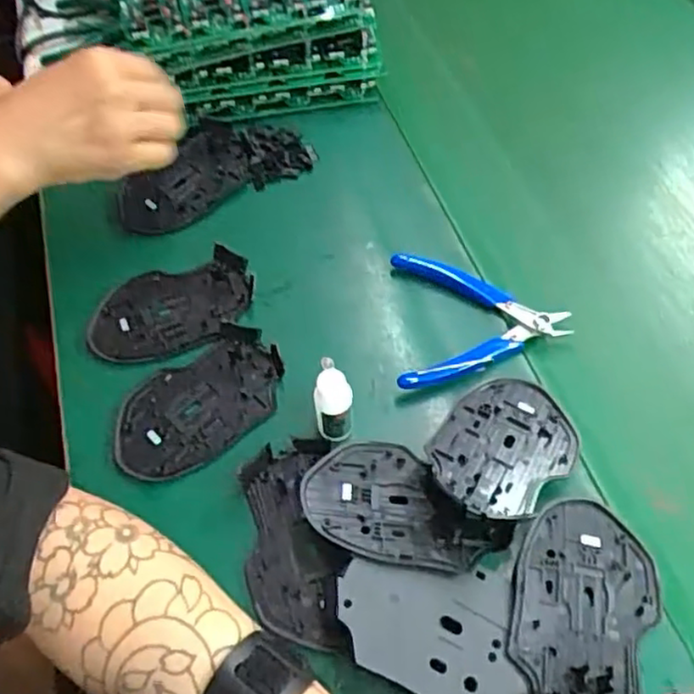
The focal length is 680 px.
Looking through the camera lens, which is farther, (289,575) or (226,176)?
(226,176)

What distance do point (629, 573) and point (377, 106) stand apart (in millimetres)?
434

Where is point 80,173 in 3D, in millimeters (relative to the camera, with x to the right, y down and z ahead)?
(-172, -112, 434)

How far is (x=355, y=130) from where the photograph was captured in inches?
23.64

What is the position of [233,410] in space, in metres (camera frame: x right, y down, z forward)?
(-0.072, 0.040, 0.432)

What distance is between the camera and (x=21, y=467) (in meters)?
0.333

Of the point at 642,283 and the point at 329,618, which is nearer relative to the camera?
the point at 329,618

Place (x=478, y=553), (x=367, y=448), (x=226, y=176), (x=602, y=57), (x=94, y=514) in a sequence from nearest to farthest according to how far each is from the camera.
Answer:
1. (x=94, y=514)
2. (x=478, y=553)
3. (x=367, y=448)
4. (x=226, y=176)
5. (x=602, y=57)

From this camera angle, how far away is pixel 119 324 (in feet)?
1.548

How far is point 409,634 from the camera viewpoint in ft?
1.106

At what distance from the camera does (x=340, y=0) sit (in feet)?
1.826

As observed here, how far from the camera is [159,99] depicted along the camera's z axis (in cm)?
45.1

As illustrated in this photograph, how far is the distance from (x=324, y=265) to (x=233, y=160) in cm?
12.8

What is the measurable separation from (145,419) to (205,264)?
0.417ft

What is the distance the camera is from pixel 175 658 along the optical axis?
30.1 centimetres

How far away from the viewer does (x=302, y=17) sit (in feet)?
1.813

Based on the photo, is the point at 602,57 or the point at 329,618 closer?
the point at 329,618

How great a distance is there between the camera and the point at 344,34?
57.2 centimetres

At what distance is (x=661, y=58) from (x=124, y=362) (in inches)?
29.41

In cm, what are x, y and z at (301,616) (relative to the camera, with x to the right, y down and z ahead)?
(-2.4, 14.5, 36.4)

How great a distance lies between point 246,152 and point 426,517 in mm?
339

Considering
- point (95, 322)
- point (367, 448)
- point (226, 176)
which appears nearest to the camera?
point (367, 448)

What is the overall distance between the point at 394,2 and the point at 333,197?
49.2 cm
